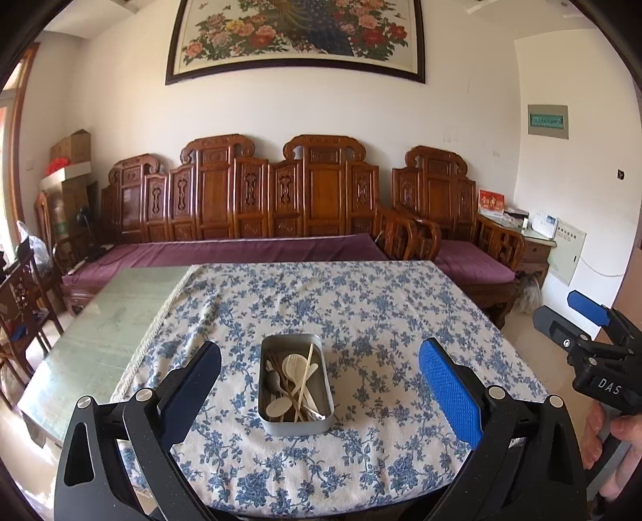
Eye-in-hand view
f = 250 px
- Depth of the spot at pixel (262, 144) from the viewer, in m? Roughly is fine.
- About 1.40 m
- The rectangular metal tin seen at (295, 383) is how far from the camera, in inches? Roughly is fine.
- About 17 in
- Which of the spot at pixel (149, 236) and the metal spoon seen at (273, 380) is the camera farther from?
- The spot at pixel (149, 236)
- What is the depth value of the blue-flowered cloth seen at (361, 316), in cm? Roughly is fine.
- About 65 cm
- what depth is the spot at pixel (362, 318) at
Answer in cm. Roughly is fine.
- About 65 cm
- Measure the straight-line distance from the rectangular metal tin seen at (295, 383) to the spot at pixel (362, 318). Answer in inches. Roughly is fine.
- About 11 in
